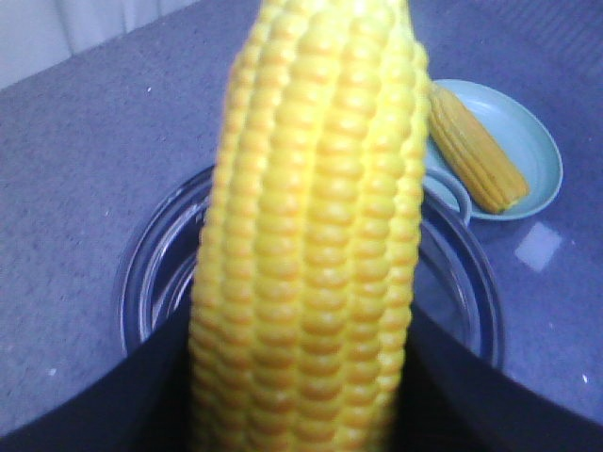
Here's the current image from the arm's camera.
<question>Let me know the depth of the spot at pixel (238, 43).</question>
<answer>Roughly 23.3 inches.</answer>
<question>If I drew a straight line from the spot at pixel (238, 43) to the spot at pixel (458, 351), how long would it be?</question>
<answer>Roughly 22.2 inches.</answer>
<question>Estimate the camera's range to the spot at pixel (177, 253).</question>
<answer>Roughly 12.3 inches.</answer>
<question>The spot at pixel (574, 275) — depth?</question>
<answer>Roughly 18.5 inches.</answer>
<question>Is the spot at pixel (489, 421) nearer the camera than the spot at pixel (403, 153), or is it the reverse?</question>
<answer>The spot at pixel (489, 421).</answer>
